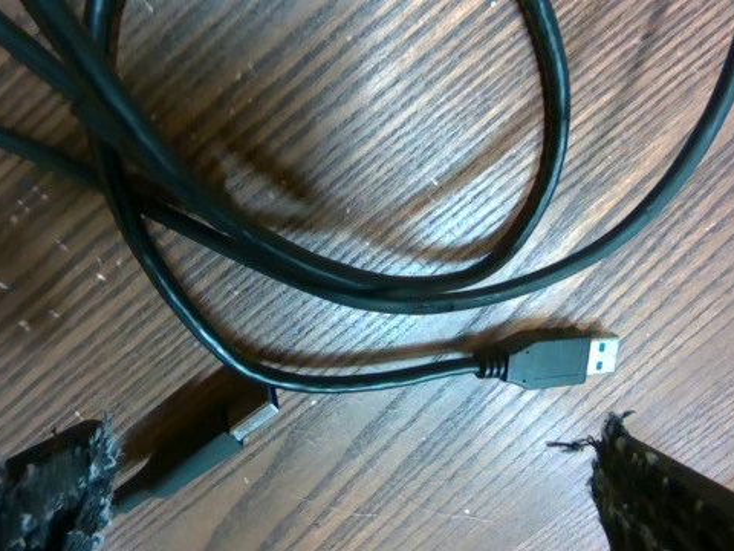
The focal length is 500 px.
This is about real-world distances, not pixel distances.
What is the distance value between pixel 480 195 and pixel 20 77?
3.96 inches

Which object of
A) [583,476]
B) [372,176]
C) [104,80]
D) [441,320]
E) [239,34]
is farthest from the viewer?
[583,476]

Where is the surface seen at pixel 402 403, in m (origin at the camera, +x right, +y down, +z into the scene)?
(0.011, 0.039, 0.151)

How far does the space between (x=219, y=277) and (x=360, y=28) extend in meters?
0.06

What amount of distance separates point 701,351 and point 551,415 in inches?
2.38

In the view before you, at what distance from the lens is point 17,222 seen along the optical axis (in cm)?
10.0

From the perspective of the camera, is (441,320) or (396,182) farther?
(441,320)

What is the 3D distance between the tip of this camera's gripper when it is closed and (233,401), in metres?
0.05

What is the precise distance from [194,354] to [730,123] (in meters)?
0.16

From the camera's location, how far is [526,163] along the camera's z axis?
126 mm

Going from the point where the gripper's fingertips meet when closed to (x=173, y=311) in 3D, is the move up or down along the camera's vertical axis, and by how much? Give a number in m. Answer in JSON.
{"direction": "up", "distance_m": 0.026}

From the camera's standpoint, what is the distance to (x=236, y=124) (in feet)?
0.34

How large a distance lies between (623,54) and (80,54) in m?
0.12

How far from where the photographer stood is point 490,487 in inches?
7.12

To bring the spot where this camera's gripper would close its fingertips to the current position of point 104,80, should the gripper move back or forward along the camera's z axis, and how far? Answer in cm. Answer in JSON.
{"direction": "back", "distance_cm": 2.7}

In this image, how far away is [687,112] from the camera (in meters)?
0.13

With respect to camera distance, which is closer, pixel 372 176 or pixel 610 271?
pixel 372 176

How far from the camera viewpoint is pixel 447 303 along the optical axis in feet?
0.42

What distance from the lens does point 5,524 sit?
67mm

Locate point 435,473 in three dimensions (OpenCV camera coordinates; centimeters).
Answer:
(2.3, 6.7, 16.9)

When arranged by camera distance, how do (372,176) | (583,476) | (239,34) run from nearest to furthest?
(239,34)
(372,176)
(583,476)

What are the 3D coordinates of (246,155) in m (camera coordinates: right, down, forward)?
(-0.026, -0.026, 0.106)

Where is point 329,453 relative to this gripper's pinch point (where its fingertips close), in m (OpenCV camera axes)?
(-0.009, 0.021, 0.057)

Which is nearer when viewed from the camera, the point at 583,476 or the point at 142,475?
the point at 142,475

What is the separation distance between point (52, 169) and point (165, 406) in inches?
2.54

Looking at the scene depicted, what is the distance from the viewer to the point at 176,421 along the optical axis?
13.2 centimetres

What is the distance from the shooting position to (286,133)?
0.350 feet
